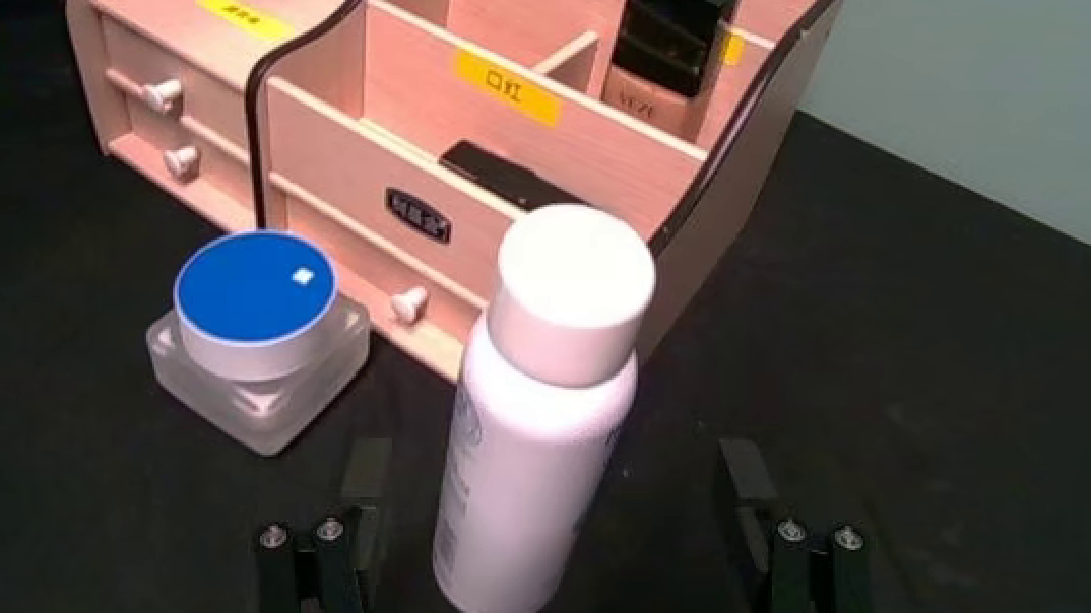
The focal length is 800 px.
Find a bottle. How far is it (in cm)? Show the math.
Position in the image: (547, 378)
Opposite edges: (457, 388), (615, 440)
Size in the image = sqrt((615 - 457)**2 + (440 - 388)**2) = 166 px
Real size ~ 3.9 cm
Depth = focal length * real size / size in the image = 800 * 3.9 / 166 = 18.8 cm
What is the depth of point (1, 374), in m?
0.293
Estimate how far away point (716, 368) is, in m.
0.344
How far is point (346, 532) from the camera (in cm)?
13.7
